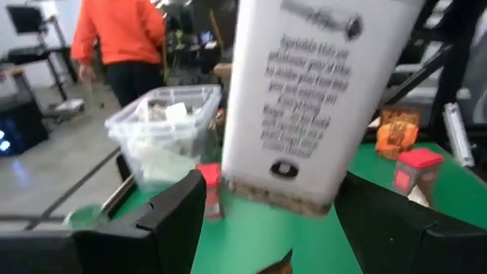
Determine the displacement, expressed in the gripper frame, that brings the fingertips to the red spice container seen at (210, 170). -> left 77 millimeters, down 154 millimeters and forward 315 millimeters
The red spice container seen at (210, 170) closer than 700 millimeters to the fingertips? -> yes
